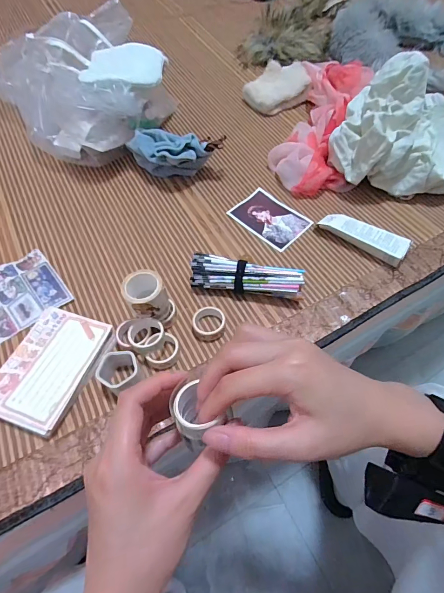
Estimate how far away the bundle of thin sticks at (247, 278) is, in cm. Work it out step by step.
Edges: (190, 269), (304, 284)
Actual size ≈ 13.9 cm
Apparent size = √((304 − 190)² + (284 − 269)²) = 115 px
Focal length ≈ 340 px
Distance from the camera = focal length × actual size / apparent size = 340 × 13.9 / 115 = 41.1 cm
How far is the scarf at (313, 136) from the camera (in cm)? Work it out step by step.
Edges: (329, 62), (305, 198)
Actual size ≈ 24.3 cm
Apparent size = √((329 − 305)² + (198 − 62)²) = 138 px
Distance from the camera = focal length × actual size / apparent size = 340 × 24.3 / 138 = 59.9 cm
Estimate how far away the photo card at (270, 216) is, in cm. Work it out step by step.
Edges: (243, 199), (298, 238)
Actual size ≈ 9.7 cm
Apparent size = √((298 − 243)² + (238 − 199)²) = 67 px
Distance from the camera = focal length × actual size / apparent size = 340 × 9.7 / 67 = 49.2 cm
